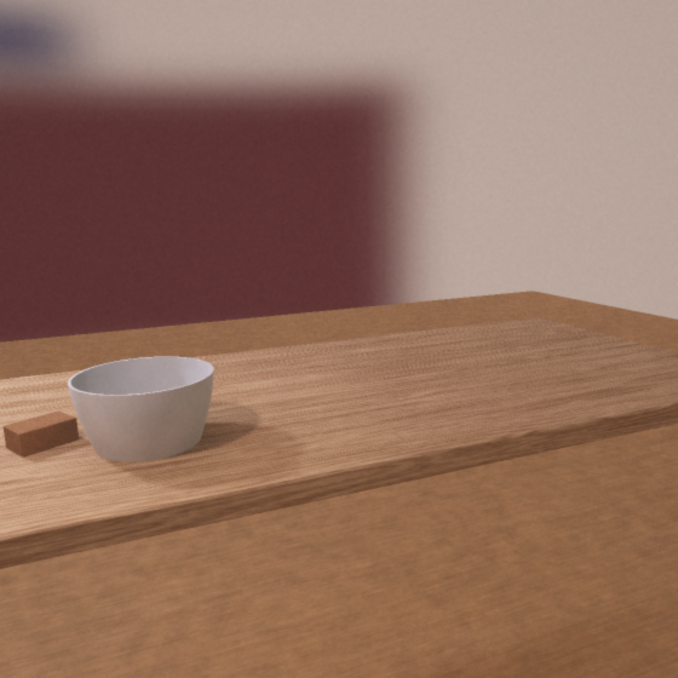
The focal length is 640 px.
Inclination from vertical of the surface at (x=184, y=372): 9 degrees
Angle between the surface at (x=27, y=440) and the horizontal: 90 degrees
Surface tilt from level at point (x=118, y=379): 80 degrees
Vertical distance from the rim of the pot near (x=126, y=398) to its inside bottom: 7.9 centimetres
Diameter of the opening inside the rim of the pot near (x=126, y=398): 15.8 centimetres
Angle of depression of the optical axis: 13 degrees
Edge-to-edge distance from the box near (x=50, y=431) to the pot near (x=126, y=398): 1.7 centimetres
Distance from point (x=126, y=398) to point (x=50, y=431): 14.5 centimetres
